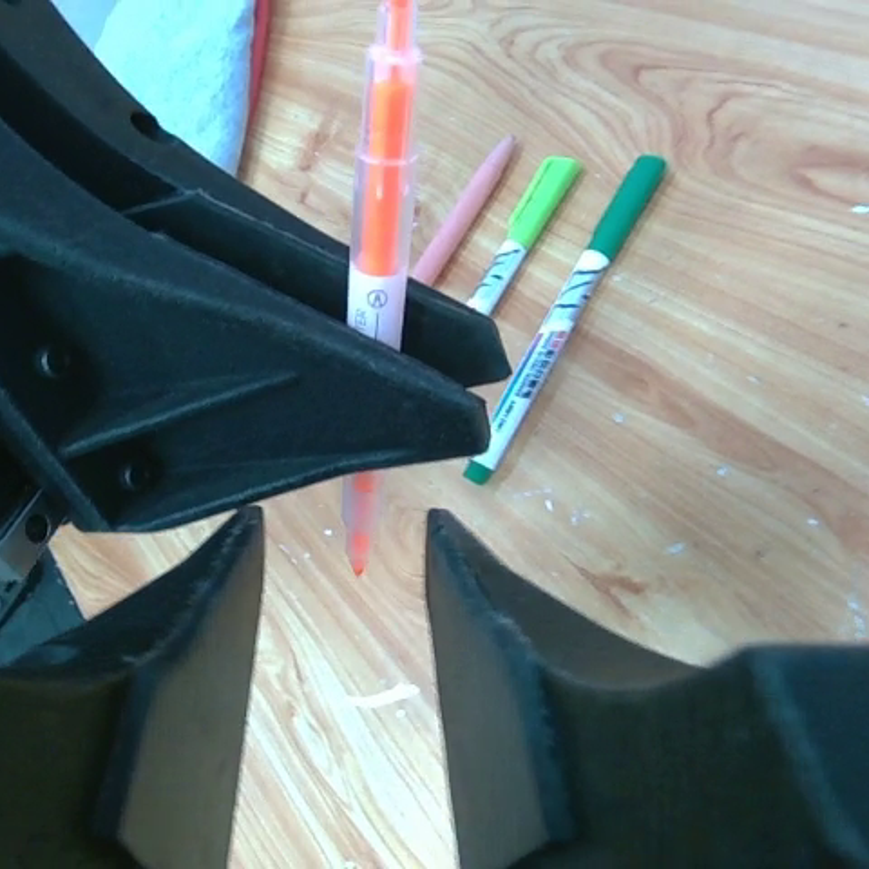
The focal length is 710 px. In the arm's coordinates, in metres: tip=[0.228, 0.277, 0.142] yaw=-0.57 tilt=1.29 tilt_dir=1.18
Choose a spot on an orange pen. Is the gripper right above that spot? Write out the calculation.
Orange pen: at (384, 171)
Where the gripper would land: (319, 522)
Gap right in the image ~ 0.043 m
Gap up in the image ~ 0.039 m
Image right, in the arm's axes = (cos(yaw), sin(yaw)) = (cos(-0.57), sin(-0.57)) = (0.842, -0.540)
Image up, in the arm's axes = (-sin(yaw), cos(yaw)) = (0.540, 0.842)
Move = gap right * image right + gap up * image up = 0.043 * (0.842, -0.540) + 0.039 * (0.540, 0.842) = (0.057, 0.010) m
Target = tip + move = (0.228, 0.277) + (0.057, 0.010) = (0.285, 0.287) m
Length of the move = sqrt(0.057**2 + 0.010**2) = 0.058 m
Lined up (within 0.02 m)? 0.058 >= 0.02, so no
